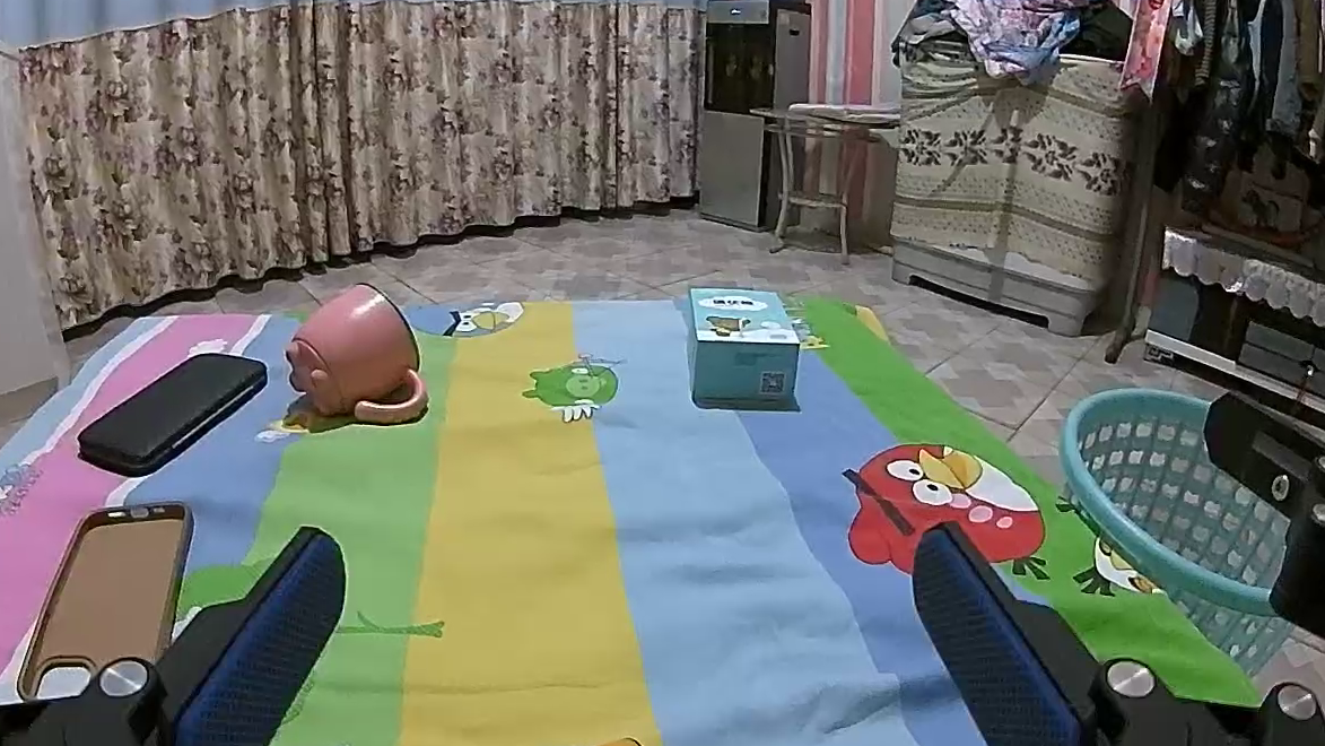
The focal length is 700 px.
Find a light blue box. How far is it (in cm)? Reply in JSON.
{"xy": [744, 349], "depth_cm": 46.4}
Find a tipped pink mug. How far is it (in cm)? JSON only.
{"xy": [355, 361], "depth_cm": 43.3}
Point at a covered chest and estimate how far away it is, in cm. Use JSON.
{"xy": [1010, 174], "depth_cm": 190.4}
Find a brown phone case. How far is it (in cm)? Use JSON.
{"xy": [112, 598], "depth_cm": 25.7}
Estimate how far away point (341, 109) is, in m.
2.235
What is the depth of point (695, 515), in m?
0.354
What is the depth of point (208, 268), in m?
2.096
